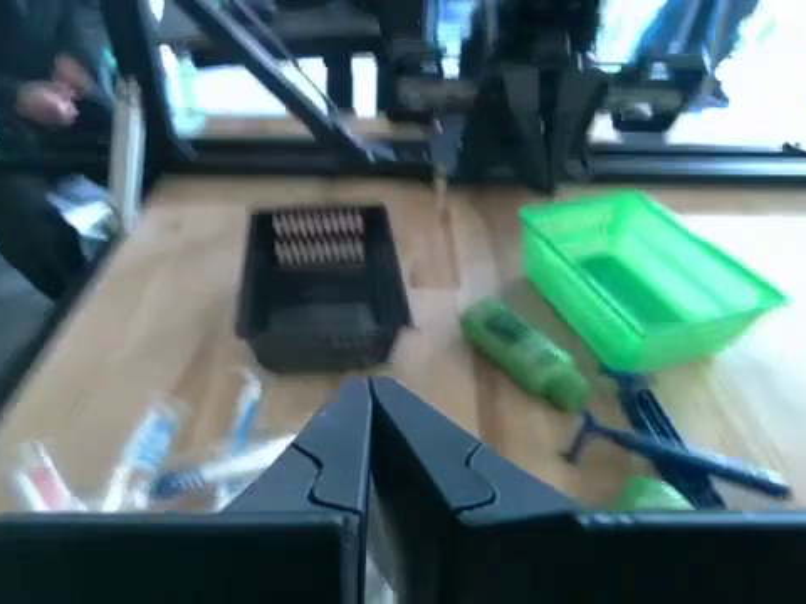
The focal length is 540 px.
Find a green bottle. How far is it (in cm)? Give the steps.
Pixel: (534, 361)
Edges: (467, 309), (585, 403)
Span in the image = √((585 - 467)² + (403 - 309)²) = 151 px
Physical span ≈ 9.8 cm
Distance = focal length × physical span / span in the image = 540 × 9.8 / 151 = 35.0 cm
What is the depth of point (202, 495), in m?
0.295
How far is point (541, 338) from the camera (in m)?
0.367
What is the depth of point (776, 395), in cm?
35.1
